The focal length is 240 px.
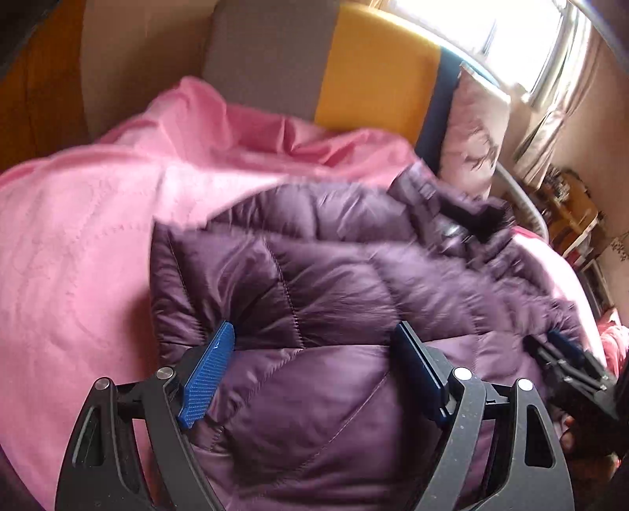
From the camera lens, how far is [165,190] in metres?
0.194

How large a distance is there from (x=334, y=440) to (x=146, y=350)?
0.396ft

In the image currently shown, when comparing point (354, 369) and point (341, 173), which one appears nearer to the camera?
point (354, 369)

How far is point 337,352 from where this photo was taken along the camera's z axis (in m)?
0.104

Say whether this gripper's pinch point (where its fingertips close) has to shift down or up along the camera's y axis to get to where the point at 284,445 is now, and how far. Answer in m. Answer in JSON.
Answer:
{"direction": "down", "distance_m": 0.034}

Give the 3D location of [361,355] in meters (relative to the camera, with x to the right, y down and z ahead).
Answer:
(0.021, 0.042, 0.104)

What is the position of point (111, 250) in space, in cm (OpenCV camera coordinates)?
(-16.9, -1.1, 14.9)

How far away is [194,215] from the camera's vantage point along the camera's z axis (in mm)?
192

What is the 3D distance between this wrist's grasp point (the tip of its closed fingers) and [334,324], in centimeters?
2.3

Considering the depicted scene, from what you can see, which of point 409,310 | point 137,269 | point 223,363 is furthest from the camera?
point 137,269

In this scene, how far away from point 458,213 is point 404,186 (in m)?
0.080

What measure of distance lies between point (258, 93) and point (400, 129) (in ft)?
1.580

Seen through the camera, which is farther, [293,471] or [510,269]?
[510,269]

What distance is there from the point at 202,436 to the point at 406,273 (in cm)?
13.9

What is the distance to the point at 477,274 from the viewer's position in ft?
0.622

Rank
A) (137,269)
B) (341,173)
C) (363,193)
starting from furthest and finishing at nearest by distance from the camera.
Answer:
(341,173) → (363,193) → (137,269)

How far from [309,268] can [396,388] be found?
7.2 cm

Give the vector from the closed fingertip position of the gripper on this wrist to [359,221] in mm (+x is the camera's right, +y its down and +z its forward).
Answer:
(34, -67, 47)

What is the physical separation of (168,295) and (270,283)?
0.164 ft

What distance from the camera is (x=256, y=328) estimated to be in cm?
10.7

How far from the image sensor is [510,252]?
0.218 metres

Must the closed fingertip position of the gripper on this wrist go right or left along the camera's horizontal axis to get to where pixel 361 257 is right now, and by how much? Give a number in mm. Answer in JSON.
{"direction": "right", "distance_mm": 27}

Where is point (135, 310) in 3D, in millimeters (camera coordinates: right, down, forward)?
(-123, 32, 131)

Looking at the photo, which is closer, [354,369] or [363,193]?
[354,369]

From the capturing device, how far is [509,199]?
136.3 cm

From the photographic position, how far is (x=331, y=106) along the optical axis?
629mm

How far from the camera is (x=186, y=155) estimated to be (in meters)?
0.467
